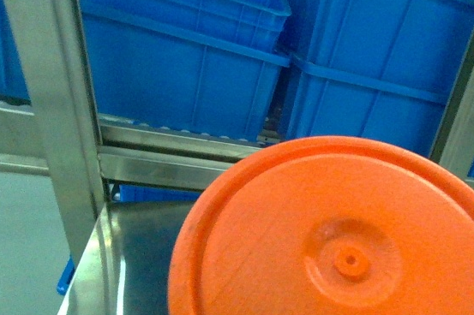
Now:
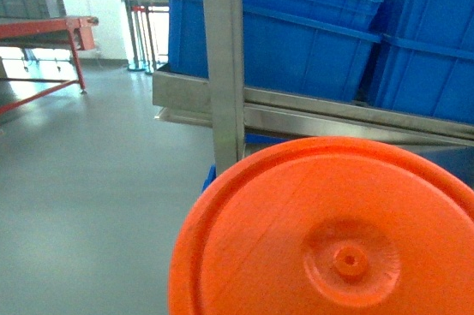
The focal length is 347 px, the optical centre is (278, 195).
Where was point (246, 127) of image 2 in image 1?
[106, 180]
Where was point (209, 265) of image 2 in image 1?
moved
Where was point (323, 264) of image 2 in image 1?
moved
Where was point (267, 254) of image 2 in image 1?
moved
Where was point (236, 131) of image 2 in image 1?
[90, 186]
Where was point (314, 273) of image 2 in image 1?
moved
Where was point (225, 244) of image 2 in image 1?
moved
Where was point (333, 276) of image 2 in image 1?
moved
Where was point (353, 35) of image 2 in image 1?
[254, 57]
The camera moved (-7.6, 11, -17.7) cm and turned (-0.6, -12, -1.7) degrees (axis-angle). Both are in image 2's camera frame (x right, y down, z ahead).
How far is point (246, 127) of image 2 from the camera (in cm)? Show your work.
Same point in image 1: (106, 180)
Lens distortion: small
Corrected for the turn = (106, 180) rotated by (0.6, 12, 1.7) degrees = (190, 174)
Parallax in x = 190 - 246 = -56 px
Pixels from centre = 190 - 278 = -88 px
Depth = (focal length × move right - pixels from centre × move ahead) / parallax = (347 × (-7.6) - (-88) × (-17.7)) / (-56) = (-2637.2 - 1557.6) / (-56) = -4194.8 / (-56) = 74.9 cm
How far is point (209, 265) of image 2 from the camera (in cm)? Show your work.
Same point in image 1: it moved, so can't triangulate
Depth by eye ≈ 7.2 cm
